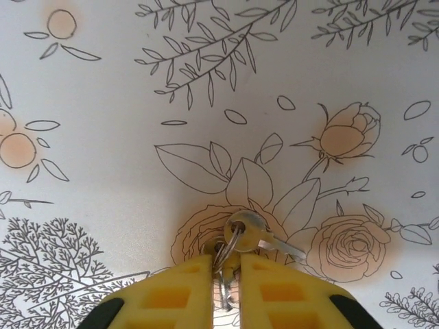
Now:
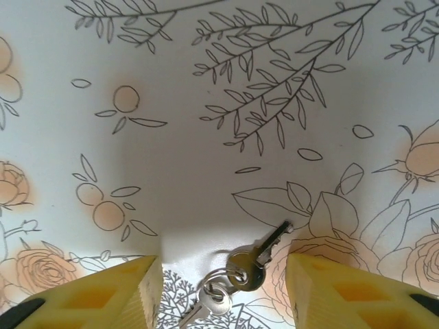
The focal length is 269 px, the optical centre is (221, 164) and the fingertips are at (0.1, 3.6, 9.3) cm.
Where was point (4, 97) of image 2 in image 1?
out of view
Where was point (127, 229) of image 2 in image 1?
[36, 170]
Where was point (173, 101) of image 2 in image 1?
[111, 37]
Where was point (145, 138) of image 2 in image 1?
[75, 71]
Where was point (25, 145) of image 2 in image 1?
out of view
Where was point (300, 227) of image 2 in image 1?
[217, 192]
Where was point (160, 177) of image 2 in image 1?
[83, 116]
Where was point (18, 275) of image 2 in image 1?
out of view
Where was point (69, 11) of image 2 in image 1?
out of view
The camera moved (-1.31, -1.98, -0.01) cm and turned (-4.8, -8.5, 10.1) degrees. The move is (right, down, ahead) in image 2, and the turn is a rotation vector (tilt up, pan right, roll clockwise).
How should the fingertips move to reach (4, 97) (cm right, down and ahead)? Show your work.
In image 1: out of view, so can't triangulate
Depth by eye ~ 8.5 cm
Right of the camera ~ -7.0 cm
Down from the camera ~ -2.1 cm
From the fingertips = (right, down, depth) - fingertips = (-7.0, -2.1, 8.5) - (0.1, 3.6, 9.3) = (-7.1, -5.7, -0.8) cm
Between the fingers? no
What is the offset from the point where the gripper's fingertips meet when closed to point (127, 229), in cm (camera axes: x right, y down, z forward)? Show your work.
In image 1: (36, 170)
Lens distortion: small
Without the rotation = (36, 170) rotated by (4.8, 8.5, -10.1) degrees = (92, 174)
Parallax in y = 174 - 229 = -55 px
Pixels from centre = 174 - 164 = 10 px
Depth = (focal length * move down - pixels from centre * move ahead) / parallax = (269 * (-1.98) - 10 * (-0.01)) / (-55) = (-532.62 - (-0.1)) / (-55) = -532.52 / (-55) = 9.7 cm
Right of the camera = (x - centre x) * depth / focal length = (127 - 221) * 9.7 / 269 = -3.4 cm
Down from the camera = (y - centre y) * depth / focal length = (229 - 164) * 9.7 / 269 = 2.3 cm
From the fingertips = (right, down, depth) - fingertips = (-3.4, 2.3, 9.7) - (0.1, 3.6, 9.3) = (-3.5, -1.3, 0.4) cm
Between the fingers? maybe
